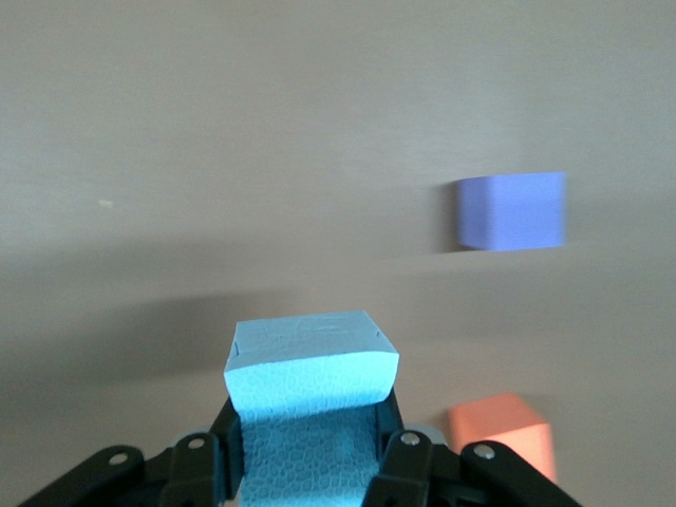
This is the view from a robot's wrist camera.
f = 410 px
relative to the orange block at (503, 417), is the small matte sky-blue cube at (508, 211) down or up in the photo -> Up.
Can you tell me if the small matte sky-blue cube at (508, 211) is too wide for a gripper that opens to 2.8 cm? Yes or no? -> Yes.
